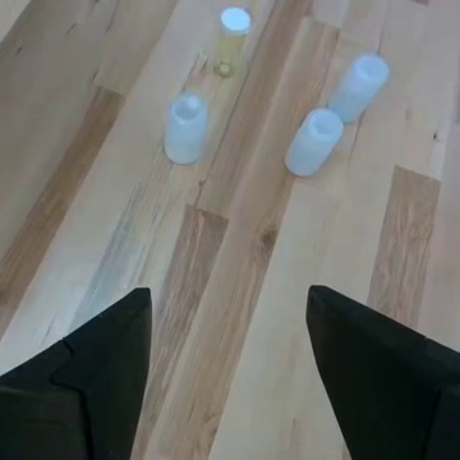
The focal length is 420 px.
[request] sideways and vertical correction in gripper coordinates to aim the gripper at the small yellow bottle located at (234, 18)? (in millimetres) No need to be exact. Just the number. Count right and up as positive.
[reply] [26, 111]
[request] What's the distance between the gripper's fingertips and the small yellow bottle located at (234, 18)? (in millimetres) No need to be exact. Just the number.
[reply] 329
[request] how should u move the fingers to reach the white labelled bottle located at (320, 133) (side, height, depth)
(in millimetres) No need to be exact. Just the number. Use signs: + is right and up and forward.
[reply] [92, 19, 242]
